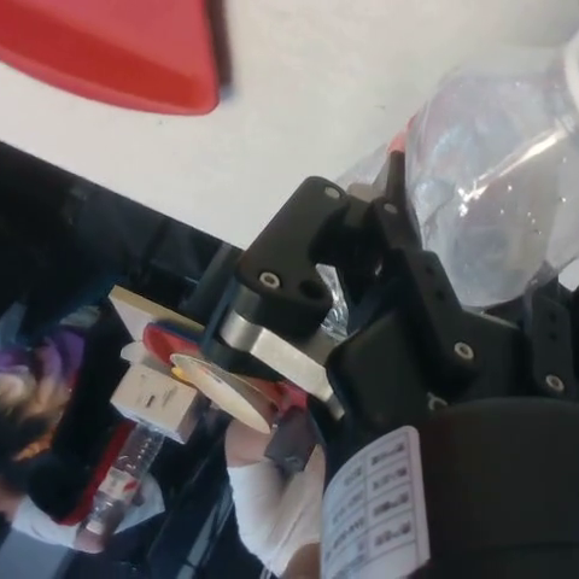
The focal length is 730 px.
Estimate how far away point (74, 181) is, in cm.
149.9
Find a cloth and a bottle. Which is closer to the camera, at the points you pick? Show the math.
Cloth: pixel (278, 509), depth: about 186.4 cm
Bottle: pixel (122, 481), depth: about 143.8 cm
Depths: 143.8 < 186.4
Answer: bottle
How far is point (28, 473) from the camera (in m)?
2.601
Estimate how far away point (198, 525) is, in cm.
440.0
